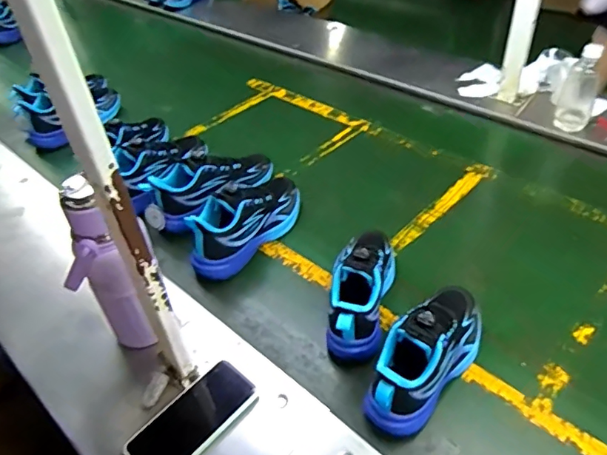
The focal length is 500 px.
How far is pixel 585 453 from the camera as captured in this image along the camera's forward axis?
0.572 meters

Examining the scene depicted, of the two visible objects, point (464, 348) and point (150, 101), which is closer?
point (464, 348)

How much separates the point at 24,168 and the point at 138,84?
48.6 centimetres

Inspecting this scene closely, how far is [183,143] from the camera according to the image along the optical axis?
103.8 centimetres

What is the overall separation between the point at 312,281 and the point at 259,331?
128 mm

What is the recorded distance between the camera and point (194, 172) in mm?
880

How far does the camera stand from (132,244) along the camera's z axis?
1.641 ft

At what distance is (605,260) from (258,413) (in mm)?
589

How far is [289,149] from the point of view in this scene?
3.546 feet

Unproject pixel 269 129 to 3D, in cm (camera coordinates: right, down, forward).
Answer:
(-8.0, -22.9, 115.1)

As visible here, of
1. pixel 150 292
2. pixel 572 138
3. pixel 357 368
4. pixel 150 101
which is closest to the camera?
pixel 150 292

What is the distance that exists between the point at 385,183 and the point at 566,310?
397 millimetres

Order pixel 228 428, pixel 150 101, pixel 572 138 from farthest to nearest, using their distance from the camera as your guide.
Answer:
pixel 150 101 > pixel 572 138 > pixel 228 428

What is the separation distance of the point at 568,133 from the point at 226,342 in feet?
2.725

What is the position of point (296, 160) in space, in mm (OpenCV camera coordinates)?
(-15, -144, 1062)

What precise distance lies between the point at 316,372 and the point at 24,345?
43.9 centimetres

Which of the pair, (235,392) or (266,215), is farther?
(266,215)

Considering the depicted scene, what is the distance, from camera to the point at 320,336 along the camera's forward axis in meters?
0.730

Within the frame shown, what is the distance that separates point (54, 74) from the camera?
38.9cm

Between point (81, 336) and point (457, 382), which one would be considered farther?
point (81, 336)

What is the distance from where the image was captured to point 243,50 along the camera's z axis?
169.3 cm

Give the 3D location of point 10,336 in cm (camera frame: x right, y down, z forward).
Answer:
(-44.4, 16.5, 75.8)

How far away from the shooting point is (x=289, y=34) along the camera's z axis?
207.3cm
